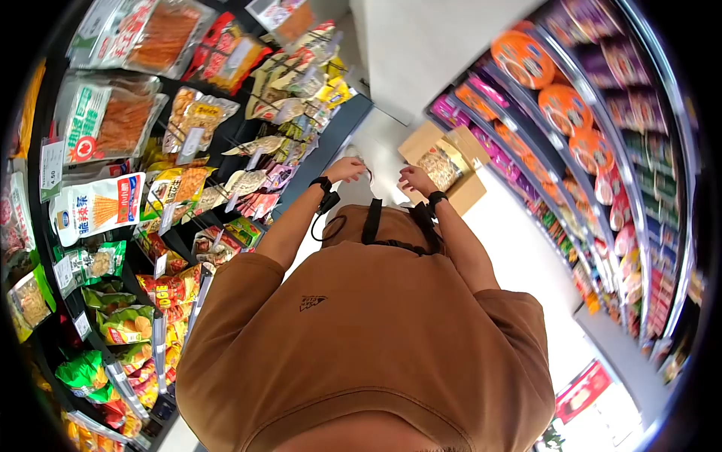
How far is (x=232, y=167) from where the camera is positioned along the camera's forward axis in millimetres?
1021

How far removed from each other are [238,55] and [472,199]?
1124 mm

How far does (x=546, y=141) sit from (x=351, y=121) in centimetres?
106.5

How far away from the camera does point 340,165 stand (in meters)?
0.612

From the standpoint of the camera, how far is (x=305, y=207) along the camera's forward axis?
48.4 cm

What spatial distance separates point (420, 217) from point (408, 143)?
0.577 meters

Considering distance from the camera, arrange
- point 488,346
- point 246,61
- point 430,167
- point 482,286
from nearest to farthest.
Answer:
point 488,346, point 482,286, point 246,61, point 430,167

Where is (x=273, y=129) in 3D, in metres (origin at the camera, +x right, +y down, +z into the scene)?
(-0.379, -0.436, 0.947)

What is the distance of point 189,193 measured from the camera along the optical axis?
55.9 cm

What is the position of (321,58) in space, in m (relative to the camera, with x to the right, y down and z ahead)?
(-0.130, -0.607, 0.687)

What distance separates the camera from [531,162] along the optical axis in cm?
86.4

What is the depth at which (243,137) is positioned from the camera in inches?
36.86

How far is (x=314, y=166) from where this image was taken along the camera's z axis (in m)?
1.279

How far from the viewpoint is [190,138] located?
329 millimetres

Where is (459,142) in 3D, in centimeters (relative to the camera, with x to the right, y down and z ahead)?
(50.7, -40.6, 101.4)

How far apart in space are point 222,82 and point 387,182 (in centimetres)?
116.5

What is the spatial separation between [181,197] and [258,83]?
428mm

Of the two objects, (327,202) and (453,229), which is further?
(327,202)

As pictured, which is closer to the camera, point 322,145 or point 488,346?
point 488,346

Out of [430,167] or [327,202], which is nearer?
[327,202]

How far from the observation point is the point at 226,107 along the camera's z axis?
1.627 ft

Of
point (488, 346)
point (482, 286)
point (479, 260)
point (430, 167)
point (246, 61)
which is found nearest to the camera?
point (488, 346)

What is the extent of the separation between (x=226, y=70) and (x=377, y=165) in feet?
3.964
